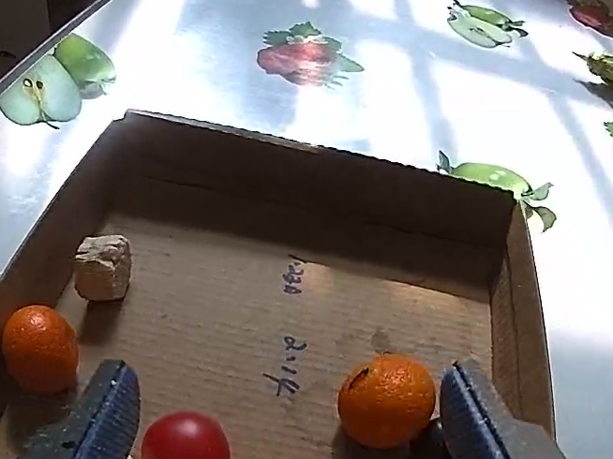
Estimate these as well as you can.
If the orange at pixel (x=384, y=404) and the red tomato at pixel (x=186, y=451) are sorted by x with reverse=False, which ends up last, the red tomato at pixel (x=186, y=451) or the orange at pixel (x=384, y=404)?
the orange
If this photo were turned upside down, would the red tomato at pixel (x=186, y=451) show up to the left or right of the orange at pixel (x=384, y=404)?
right
